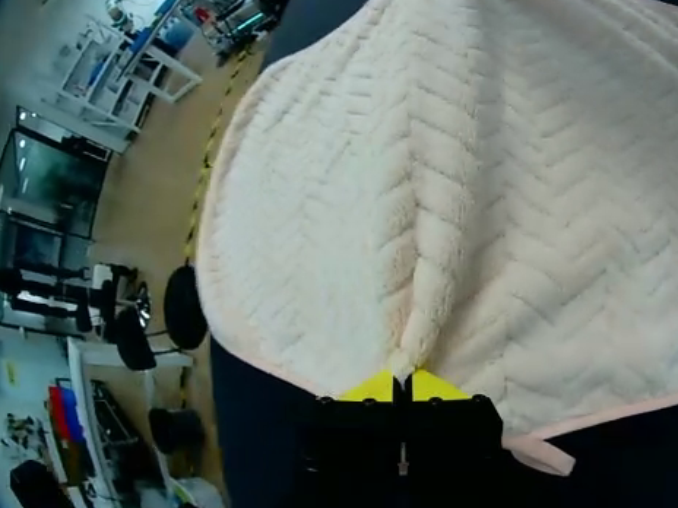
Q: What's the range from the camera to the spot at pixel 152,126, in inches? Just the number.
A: 102.5
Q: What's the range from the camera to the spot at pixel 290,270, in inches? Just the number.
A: 8.3
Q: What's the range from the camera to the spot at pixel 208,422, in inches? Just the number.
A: 53.1
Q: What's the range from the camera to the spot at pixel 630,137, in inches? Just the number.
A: 4.1
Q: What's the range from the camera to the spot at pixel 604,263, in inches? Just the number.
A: 4.2
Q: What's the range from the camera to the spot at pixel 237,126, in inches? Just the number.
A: 12.3
